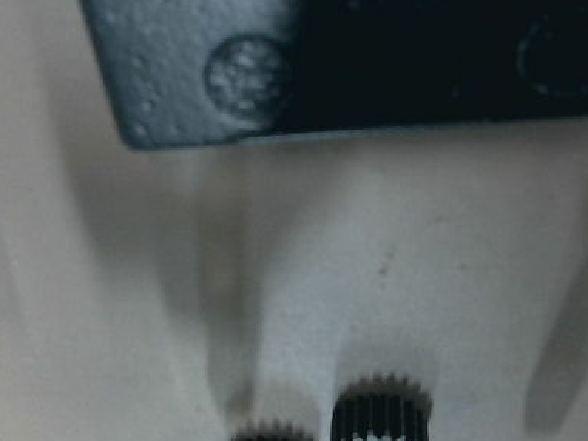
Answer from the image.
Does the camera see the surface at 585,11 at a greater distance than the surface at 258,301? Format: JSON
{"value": false}
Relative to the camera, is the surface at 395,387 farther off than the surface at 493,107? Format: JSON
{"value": true}
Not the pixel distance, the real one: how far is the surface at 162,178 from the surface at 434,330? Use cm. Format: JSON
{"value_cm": 6.1}
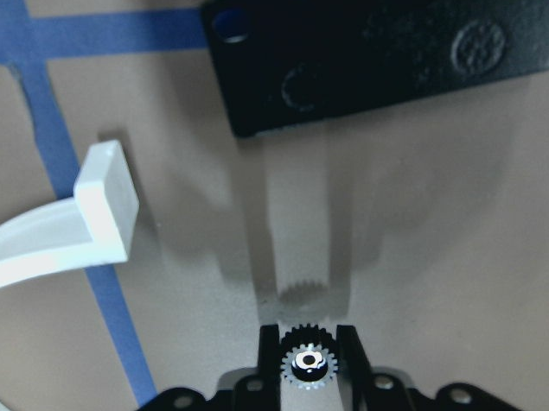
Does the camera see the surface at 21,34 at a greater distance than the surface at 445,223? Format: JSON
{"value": false}
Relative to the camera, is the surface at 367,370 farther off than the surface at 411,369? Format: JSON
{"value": false}
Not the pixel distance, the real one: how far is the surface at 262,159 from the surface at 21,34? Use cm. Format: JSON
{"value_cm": 7.0}
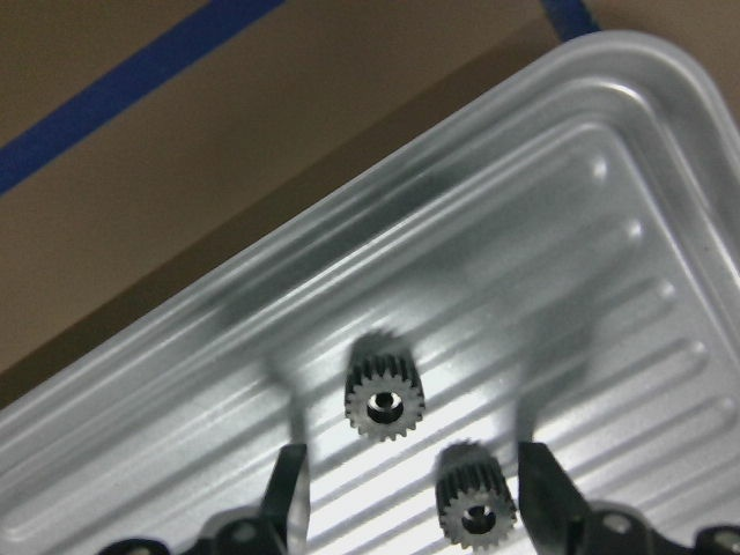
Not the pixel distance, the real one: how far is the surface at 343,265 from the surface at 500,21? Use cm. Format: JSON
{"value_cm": 7.2}
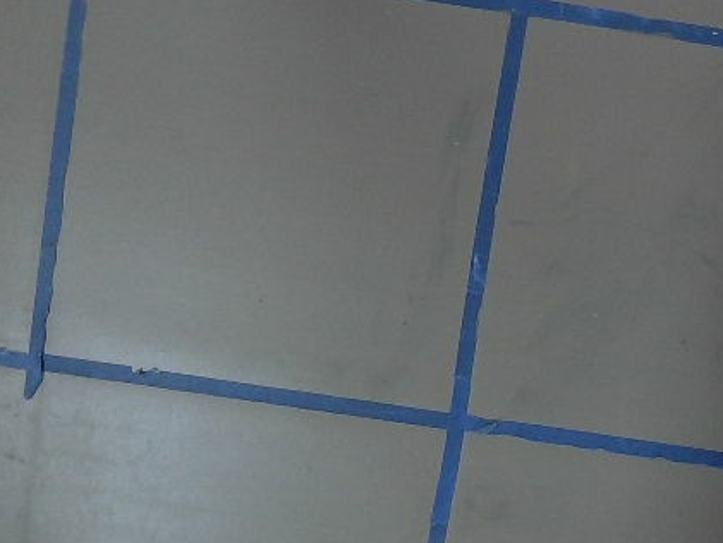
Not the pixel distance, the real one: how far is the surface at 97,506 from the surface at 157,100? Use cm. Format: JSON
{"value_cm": 23.8}
